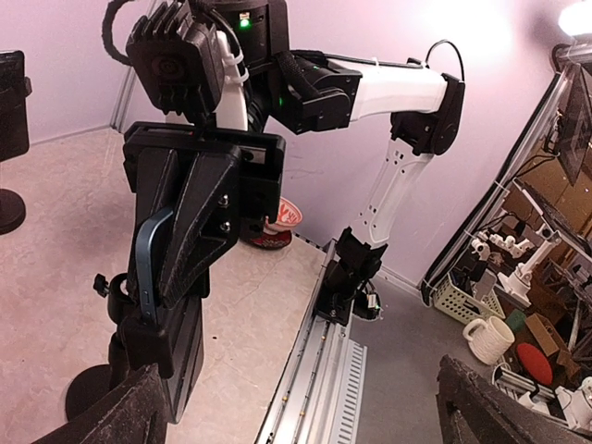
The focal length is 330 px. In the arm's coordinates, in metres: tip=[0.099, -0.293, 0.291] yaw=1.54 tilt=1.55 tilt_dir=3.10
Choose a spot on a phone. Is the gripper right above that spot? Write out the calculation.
Phone: pixel (148, 269)
Going straight down, the gripper lands: below the picture
Offset right in the picture ≈ -0.064 m
Offset up in the picture ≈ 0.048 m
Picture right, in the arm's axes = (cos(yaw), sin(yaw)) = (cos(1.54), sin(1.54)) = (0.031, 1.000)
Picture up, in the arm's axes = (-sin(yaw), cos(yaw)) = (-1.000, 0.031)
Move = offset right × picture right + offset up × picture up = -0.064 × (0.031, 1.000) + 0.048 × (-1.000, 0.031) = (-0.050, -0.063) m
New position = tip + move = (0.099, -0.293) + (-0.050, -0.063) = (0.049, -0.356) m
Length of the move = √((-0.050)² + (-0.063)²) = 0.080 m
Lined up (within 0.02 m)? 0.080 ≥ 0.02, so no
